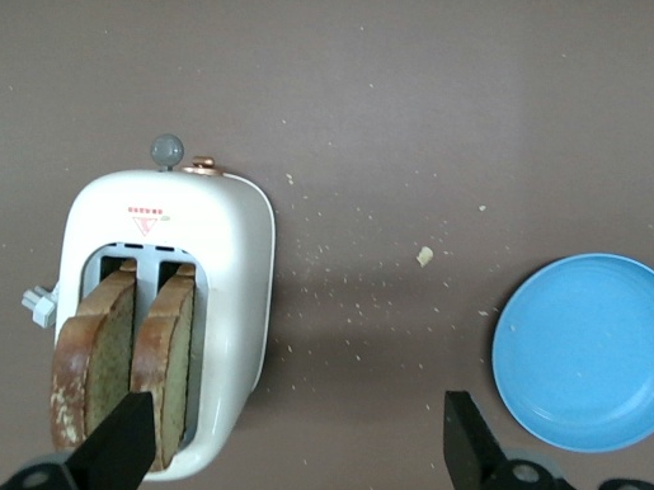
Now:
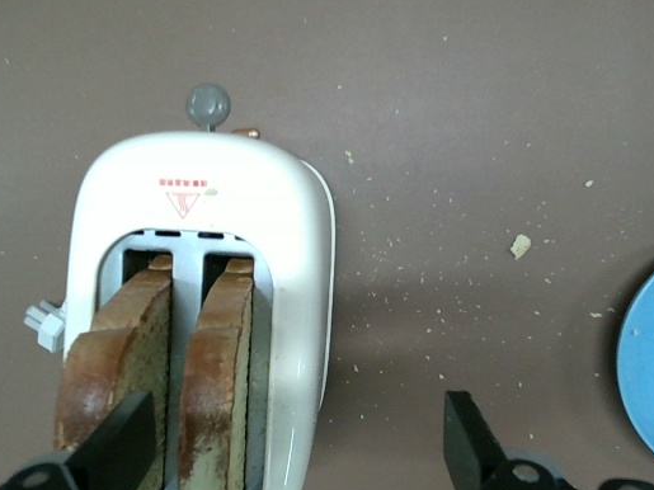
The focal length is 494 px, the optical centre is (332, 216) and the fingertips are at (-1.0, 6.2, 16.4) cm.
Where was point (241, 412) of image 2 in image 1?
[179, 374]
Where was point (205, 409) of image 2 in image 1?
[148, 369]
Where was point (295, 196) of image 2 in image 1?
[227, 222]
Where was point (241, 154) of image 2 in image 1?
[189, 191]
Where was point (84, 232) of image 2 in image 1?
[72, 242]
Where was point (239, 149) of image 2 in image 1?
[187, 187]
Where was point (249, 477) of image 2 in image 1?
[188, 422]
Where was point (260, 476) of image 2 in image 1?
[196, 421]
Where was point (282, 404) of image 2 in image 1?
[212, 370]
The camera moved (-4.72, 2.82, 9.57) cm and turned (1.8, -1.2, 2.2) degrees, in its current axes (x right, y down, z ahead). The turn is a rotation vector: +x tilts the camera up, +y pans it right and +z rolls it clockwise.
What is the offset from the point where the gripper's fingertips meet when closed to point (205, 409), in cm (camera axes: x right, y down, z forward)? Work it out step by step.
Same point in image 1: (148, 369)
Lens distortion: small
Corrected for the turn = (148, 369) rotated by (-1.8, 1.2, -2.2) degrees = (164, 392)
Shift in x = 164 - 205 = -41 px
Pixels from centre = 164 - 332 = -168 px
Depth = (focal length · move right - pixels from centre · move ahead) / shift = (494 · (-4.72) - (-168) · 9.57) / (-41) = (-2331.68 - (-1607.76)) / (-41) = -723.92 / (-41) = 17.7 cm
Right of the camera = (x - centre x) · depth / focal length = (205 - 332) · 17.7 / 494 = -4.6 cm
Down from the camera = (y - centre y) · depth / focal length = (409 - 216) · 17.7 / 494 = 6.9 cm
From the fingertips = (right, down, depth) - fingertips = (-4.6, 6.9, 17.7) - (-1.0, 6.2, 16.4) = (-3.6, 0.7, 1.3) cm
Between the fingers? maybe
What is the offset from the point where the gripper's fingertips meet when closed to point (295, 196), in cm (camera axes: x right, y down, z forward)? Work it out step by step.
Same point in image 1: (227, 222)
Lens distortion: small
Corrected for the turn = (227, 222) rotated by (-1.8, 1.2, -2.2) degrees = (238, 241)
Shift in x = 238 - 295 = -57 px
Pixels from centre = 238 - 332 = -94 px
Depth = (focal length · move right - pixels from centre · move ahead) / shift = (494 · (-4.72) - (-94) · 9.57) / (-57) = (-2331.68 - (-899.58)) / (-57) = -1432.1 / (-57) = 25.1 cm
Right of the camera = (x - centre x) · depth / focal length = (295 - 332) · 25.1 / 494 = -1.9 cm
Down from the camera = (y - centre y) · depth / focal length = (196 - 216) · 25.1 / 494 = -1.0 cm
From the fingertips = (right, down, depth) - fingertips = (-1.9, -1.0, 25.1) - (-1.0, 6.2, 16.4) = (-0.9, -7.2, 8.7) cm
Between the fingers? no
